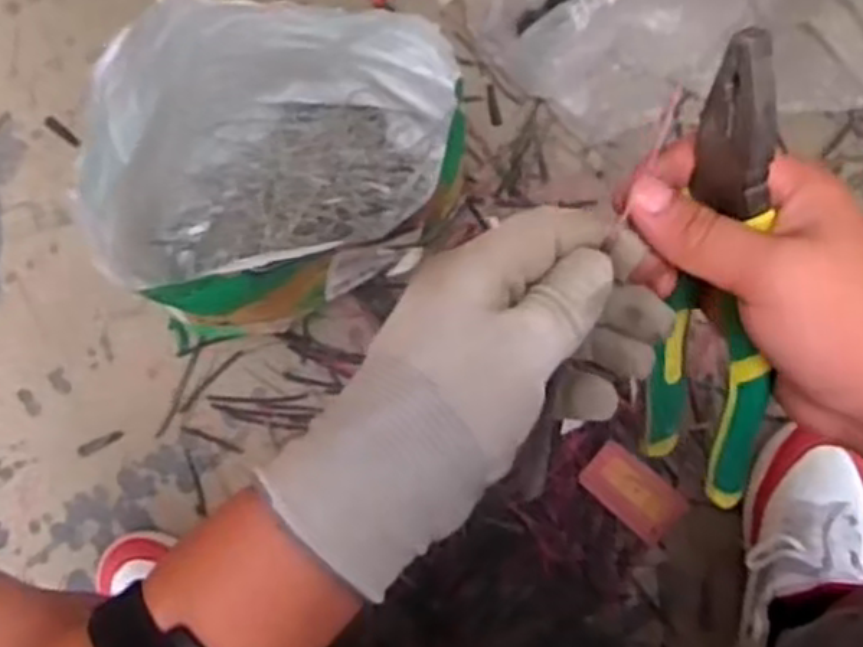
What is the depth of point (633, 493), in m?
0.85
